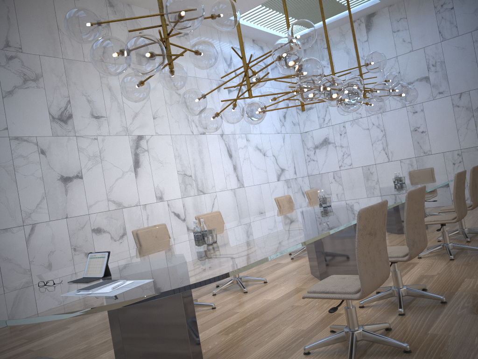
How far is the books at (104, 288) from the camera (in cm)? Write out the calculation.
Endpoints: (76, 294), (133, 280)
Actual span ≈ 32.3 cm
Apparent span = √((133 - 76)² + (294 - 280)²) = 59 px
Focal length ≈ 410 px
Depth = focal length × actual span / apparent span = 410 × 32.3 / 59 = 224.5 cm
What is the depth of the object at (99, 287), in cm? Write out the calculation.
Endpoints: (63, 295), (127, 280)
Actual span ≈ 36.9 cm
Apparent span = √((127 - 63)² + (295 - 280)²) = 66 px
Depth = focal length × actual span / apparent span = 410 × 36.9 / 66 = 229.2 cm
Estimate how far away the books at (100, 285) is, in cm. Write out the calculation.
Endpoints: (77, 292), (117, 279)
Actual span ≈ 23.5 cm
Apparent span = √((117 - 77)² + (292 - 279)²) = 42 px
Depth = focal length × actual span / apparent span = 410 × 23.5 / 42 = 229.4 cm
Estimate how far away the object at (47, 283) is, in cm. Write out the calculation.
Endpoints: (37, 284), (62, 281)
Actual span ≈ 16.6 cm
Apparent span = √((62 - 37)² + (284 - 281)²) = 25 px
Depth = focal length × actual span / apparent span = 410 × 16.6 / 25 = 272.2 cm
